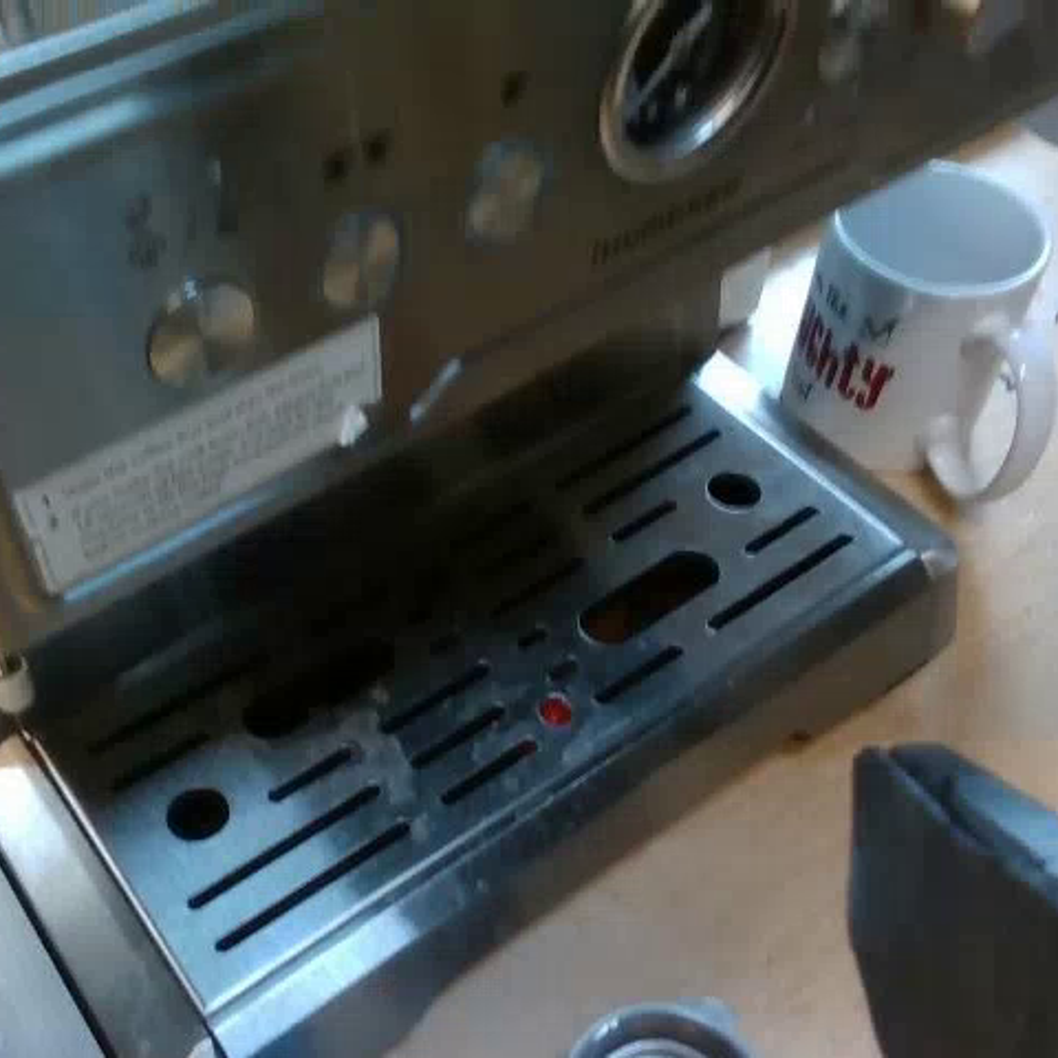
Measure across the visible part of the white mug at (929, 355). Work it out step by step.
Real size: about 12.1 cm
Edge pixels: (898, 469), (980, 171)
Size in the image = sqrt((980 - 898)^2 + (469 - 171)^2) = 309 px
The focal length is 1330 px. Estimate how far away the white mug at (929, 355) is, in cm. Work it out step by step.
Depth = focal length * real size / size in the image = 1330 * 12.1 / 309 = 52.1 cm
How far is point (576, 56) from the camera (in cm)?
21.9
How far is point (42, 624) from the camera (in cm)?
22.9
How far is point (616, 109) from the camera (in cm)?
23.2
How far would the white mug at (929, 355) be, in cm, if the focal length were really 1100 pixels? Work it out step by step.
Depth = focal length * real size / size in the image = 1100 * 12.1 / 309 = 43.1 cm
